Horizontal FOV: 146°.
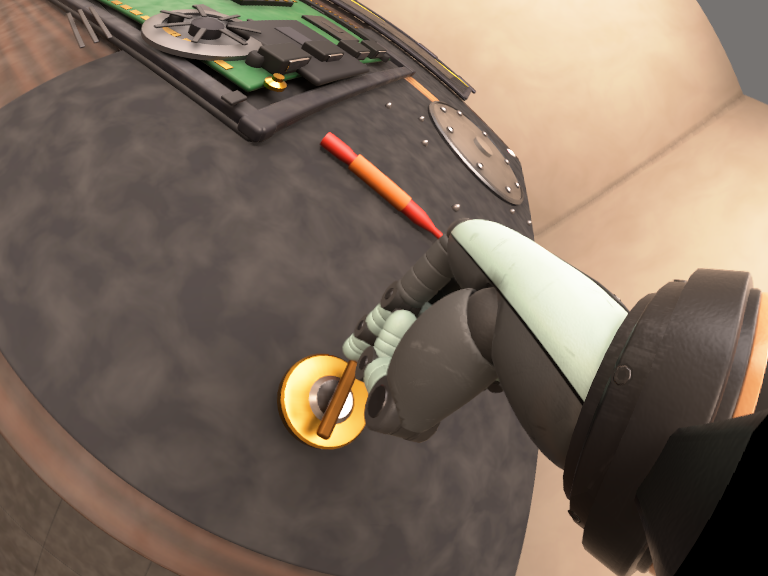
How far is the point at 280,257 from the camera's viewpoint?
0.854 feet

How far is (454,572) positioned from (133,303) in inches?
15.03

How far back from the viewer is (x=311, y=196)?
1.035 feet

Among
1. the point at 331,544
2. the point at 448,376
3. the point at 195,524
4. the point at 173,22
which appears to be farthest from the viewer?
the point at 173,22

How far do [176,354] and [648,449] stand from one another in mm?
235

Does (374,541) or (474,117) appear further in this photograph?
(474,117)

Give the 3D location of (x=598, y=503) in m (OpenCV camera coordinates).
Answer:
(0.032, 0.032, 0.028)

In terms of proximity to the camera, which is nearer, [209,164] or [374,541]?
[374,541]

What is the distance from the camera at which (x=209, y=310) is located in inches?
7.93

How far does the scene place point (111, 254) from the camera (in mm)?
163

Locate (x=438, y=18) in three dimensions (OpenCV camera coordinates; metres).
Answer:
(0.319, -1.578, 1.244)

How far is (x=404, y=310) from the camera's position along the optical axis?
0.441 feet

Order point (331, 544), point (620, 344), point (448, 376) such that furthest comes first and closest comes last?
point (331, 544) → point (448, 376) → point (620, 344)

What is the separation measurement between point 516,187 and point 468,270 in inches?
33.77

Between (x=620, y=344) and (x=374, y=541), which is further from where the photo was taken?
(x=374, y=541)

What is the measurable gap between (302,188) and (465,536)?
42.1cm

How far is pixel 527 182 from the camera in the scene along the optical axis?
1812mm

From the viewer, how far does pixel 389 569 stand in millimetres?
180

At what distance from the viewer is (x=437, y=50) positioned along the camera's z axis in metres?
1.397

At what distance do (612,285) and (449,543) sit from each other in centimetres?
148.5

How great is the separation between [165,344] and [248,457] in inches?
3.87

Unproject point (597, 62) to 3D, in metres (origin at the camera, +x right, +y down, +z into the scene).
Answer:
(1.243, -1.313, 1.083)

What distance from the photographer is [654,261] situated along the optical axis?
1.029m
